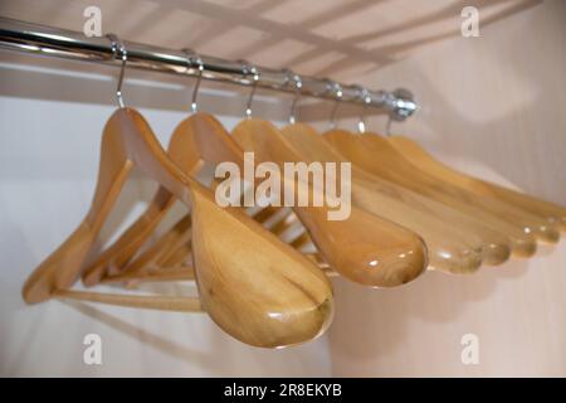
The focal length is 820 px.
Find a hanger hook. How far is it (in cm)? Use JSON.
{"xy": [125, 57], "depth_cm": 84.8}
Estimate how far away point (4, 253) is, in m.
1.040
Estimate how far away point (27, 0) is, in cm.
89.5
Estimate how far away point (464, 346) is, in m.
1.194
